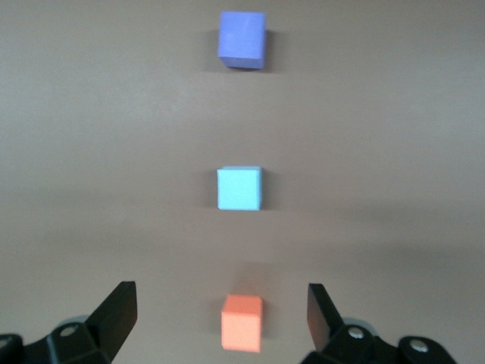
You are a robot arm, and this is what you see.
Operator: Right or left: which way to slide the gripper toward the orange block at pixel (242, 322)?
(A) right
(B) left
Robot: (A)
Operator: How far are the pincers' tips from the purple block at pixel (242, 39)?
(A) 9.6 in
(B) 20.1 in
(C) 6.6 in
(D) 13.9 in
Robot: (D)
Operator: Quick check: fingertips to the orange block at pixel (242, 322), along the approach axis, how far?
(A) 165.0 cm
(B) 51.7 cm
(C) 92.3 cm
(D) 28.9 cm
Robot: (D)
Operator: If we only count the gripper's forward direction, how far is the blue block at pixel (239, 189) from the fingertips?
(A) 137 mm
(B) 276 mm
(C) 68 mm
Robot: (B)
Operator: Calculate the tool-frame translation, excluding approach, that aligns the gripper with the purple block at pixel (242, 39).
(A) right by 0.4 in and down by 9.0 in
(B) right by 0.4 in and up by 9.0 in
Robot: (B)
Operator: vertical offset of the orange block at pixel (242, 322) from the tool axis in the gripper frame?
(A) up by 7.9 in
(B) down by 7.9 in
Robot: (B)
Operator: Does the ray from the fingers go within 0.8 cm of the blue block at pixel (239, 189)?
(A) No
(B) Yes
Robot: (A)
